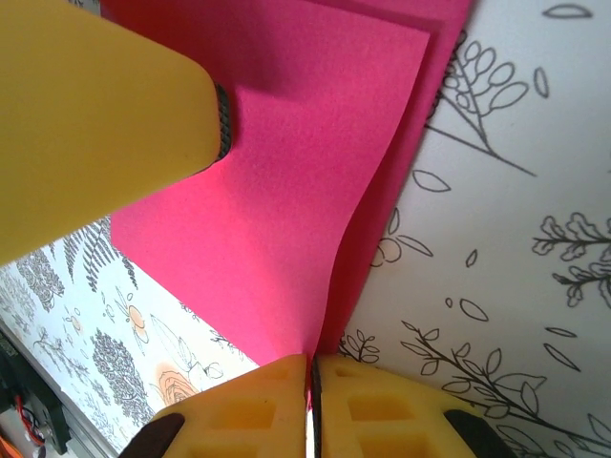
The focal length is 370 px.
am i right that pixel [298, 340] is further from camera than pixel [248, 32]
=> Yes
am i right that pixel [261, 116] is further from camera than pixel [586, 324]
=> Yes
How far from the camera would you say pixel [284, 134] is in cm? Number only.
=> 7.3
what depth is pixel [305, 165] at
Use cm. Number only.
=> 7.3
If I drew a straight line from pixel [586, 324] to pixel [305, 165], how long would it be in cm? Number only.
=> 5.3
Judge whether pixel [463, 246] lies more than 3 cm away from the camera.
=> Yes
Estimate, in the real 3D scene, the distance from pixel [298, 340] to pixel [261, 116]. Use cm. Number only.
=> 5.4
